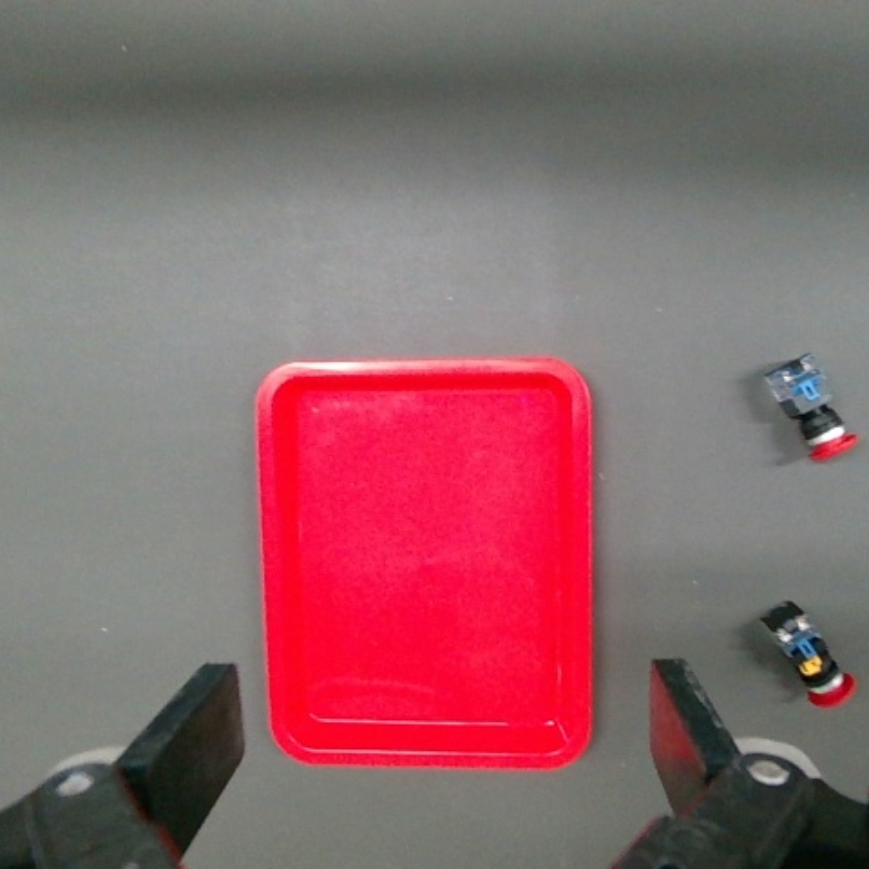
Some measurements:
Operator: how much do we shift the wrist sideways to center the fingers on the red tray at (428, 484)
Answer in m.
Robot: Left by 0.044 m
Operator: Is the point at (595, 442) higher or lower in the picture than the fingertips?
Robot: Higher
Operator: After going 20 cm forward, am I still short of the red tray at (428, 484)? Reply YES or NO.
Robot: YES
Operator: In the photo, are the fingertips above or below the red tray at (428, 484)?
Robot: Below
